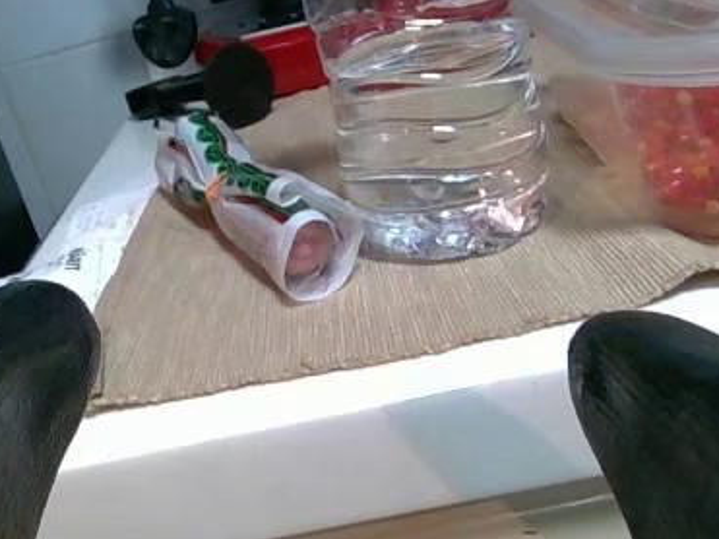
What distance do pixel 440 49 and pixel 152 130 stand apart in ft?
1.103

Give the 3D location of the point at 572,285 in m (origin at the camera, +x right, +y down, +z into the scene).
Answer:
(0.056, 0.004, 0.217)

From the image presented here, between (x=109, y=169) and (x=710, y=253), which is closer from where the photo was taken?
(x=710, y=253)

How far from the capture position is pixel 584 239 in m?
0.236

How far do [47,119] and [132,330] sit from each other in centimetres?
54.4

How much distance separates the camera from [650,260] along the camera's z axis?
0.719ft

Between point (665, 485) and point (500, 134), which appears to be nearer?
point (665, 485)

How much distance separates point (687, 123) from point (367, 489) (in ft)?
0.395

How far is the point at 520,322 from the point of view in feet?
0.678

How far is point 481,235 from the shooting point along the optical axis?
0.237 metres

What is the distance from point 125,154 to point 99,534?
29.9 centimetres

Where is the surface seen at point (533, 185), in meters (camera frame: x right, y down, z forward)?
(0.051, -0.025, 0.240)

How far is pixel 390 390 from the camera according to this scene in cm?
19.4

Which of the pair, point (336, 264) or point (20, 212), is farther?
point (20, 212)

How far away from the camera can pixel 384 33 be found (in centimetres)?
21.2

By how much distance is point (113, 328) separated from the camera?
0.790 feet

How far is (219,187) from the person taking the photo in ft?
0.937

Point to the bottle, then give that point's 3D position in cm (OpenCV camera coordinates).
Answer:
(421, 64), at (1.6, -5.5, 21.6)
